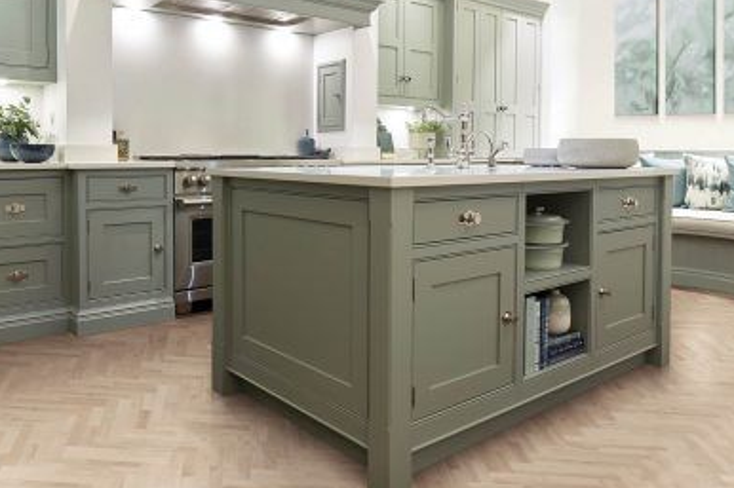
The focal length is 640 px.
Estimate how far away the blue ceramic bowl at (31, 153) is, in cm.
350.2
